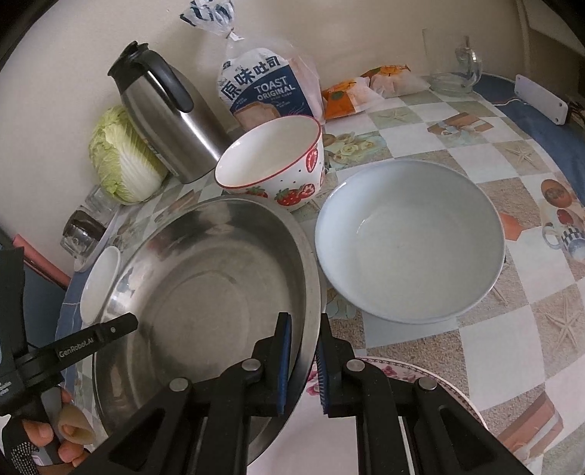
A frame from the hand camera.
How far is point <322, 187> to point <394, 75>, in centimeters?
25.5
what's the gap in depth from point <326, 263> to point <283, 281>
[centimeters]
3.2
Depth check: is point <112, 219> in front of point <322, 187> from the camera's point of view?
nope
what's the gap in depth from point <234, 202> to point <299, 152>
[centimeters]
4.6
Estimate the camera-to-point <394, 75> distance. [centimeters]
29.2
